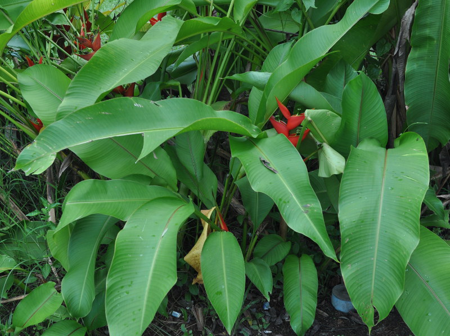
depth to the brown dry leaf at (x=198, y=247) - 2.18 m.
the leaf midrib at (x=378, y=226) depth value - 1.80 m.
farther from viewpoint the blue plastic container vs the surface at (x=288, y=190) - The blue plastic container.
the brown dry leaf at (x=198, y=247) to the blue plastic container at (x=341, y=299) dist - 0.56 m.
